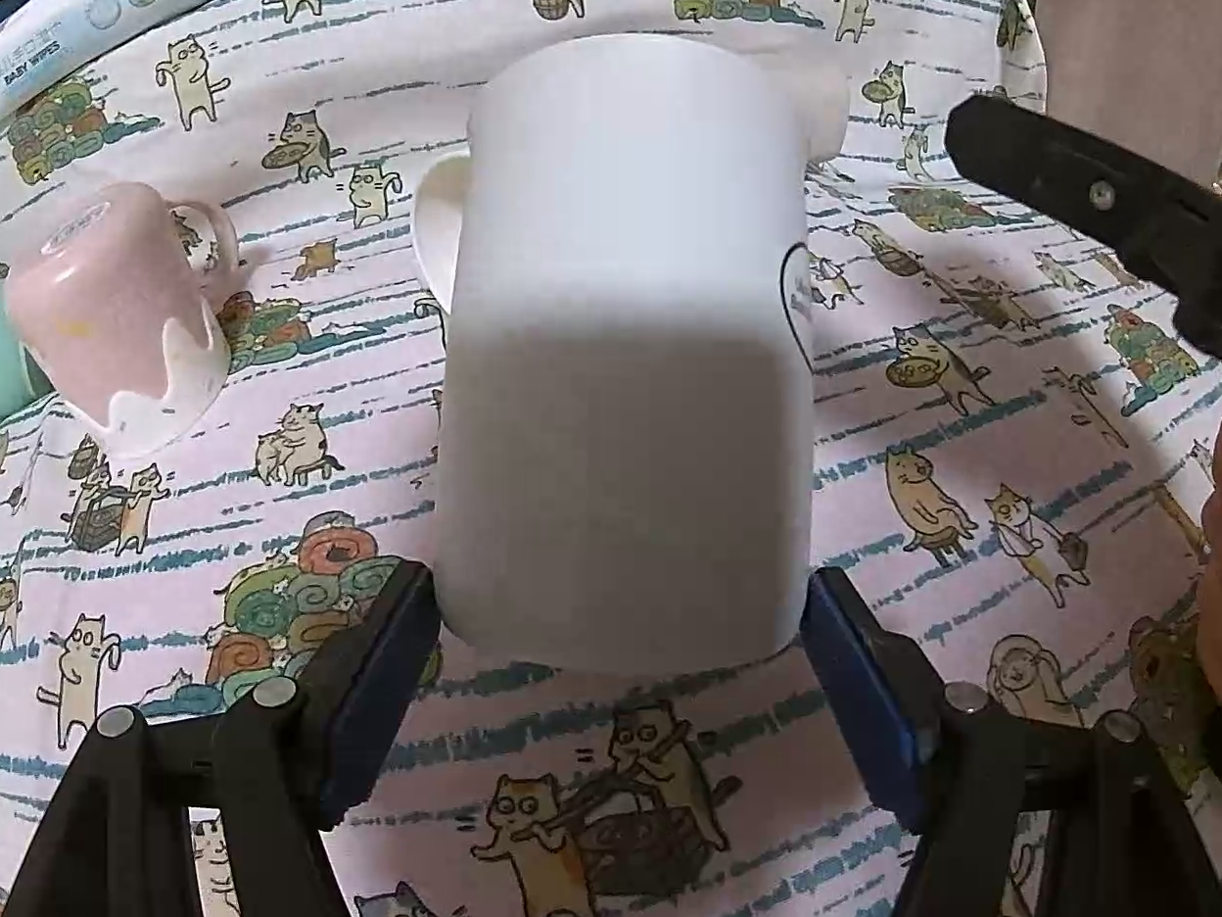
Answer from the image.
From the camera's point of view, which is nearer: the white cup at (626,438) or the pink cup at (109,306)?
the white cup
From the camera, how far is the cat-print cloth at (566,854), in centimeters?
10.9 centimeters
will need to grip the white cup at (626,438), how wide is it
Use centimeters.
6.3 centimeters
